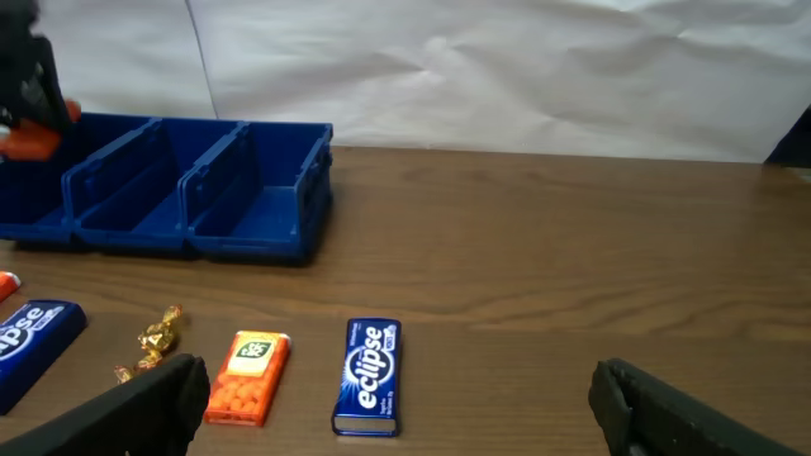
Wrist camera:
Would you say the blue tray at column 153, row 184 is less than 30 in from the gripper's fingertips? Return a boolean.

true

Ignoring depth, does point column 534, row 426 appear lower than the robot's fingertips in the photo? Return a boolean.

true

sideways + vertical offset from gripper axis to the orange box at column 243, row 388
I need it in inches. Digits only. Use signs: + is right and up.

-4.0, -5.3

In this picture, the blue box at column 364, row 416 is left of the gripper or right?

left

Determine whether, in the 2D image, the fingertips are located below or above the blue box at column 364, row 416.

above

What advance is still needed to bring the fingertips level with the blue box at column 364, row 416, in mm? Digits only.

87

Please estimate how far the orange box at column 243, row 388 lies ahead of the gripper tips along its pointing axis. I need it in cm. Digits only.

10.7

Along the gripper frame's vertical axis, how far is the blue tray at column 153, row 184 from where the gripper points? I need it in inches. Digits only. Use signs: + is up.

-3.6

